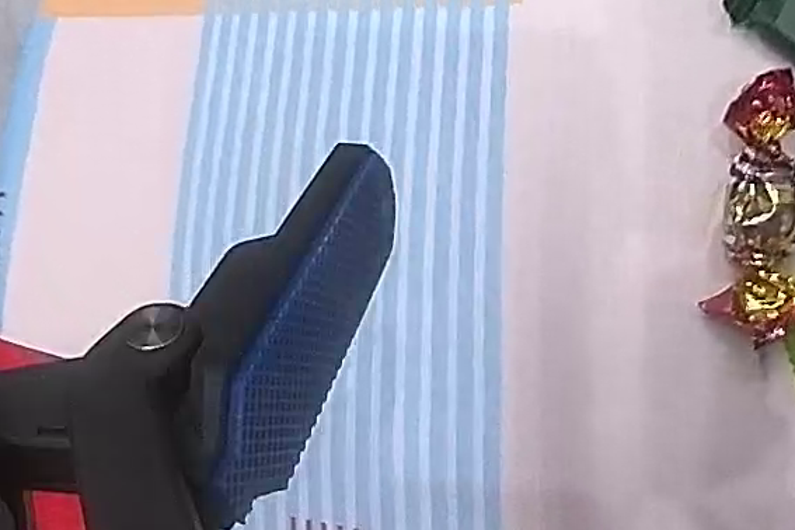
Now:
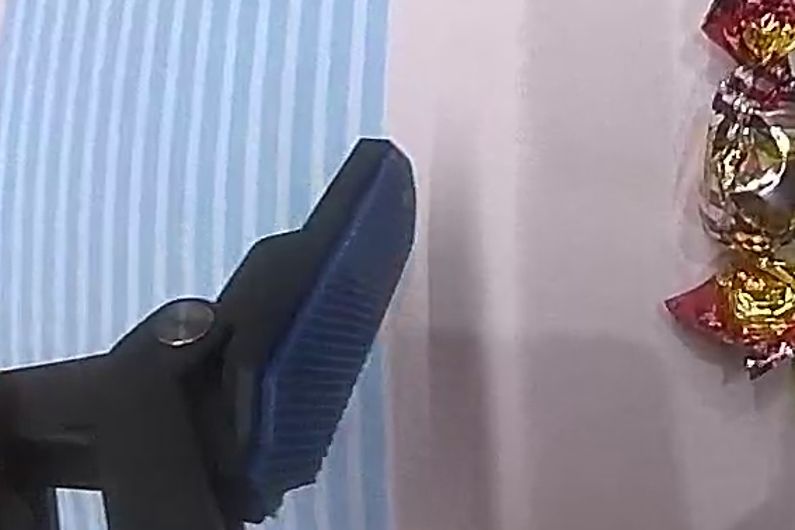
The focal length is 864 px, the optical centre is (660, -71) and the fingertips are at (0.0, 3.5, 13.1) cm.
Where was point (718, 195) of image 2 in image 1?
[732, 228]
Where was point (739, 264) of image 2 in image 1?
[747, 275]
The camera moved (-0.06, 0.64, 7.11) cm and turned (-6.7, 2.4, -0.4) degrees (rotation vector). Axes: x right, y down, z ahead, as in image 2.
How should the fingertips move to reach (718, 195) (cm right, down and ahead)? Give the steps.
Same point in image 1: (732, 228)
Lens distortion: too large to triangulate
Estimated depth ~ 12.0 cm
Right of the camera = (x - centre x) * depth / focal length = (718 - 660) * 12.0 / 864 = 0.8 cm
Down from the camera = (y - centre y) * depth / focal length = (195 - (-71)) * 12.0 / 864 = 3.7 cm
From the fingertips = (right, down, depth) - fingertips = (0.8, 3.7, 12.0) - (0.0, 3.5, 13.1) = (0.8, 0.2, -1.1) cm
Between the fingers? yes
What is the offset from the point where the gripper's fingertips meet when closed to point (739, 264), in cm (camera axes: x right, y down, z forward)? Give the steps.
Same point in image 1: (747, 275)
Lens distortion: too large to triangulate
Estimated depth ~ 12.7 cm
Right of the camera ~ 1.2 cm
Down from the camera ~ 5.2 cm
From the fingertips = (right, down, depth) - fingertips = (1.2, 5.2, 12.7) - (0.0, 3.5, 13.1) = (1.2, 1.7, -0.4) cm
Between the fingers? maybe
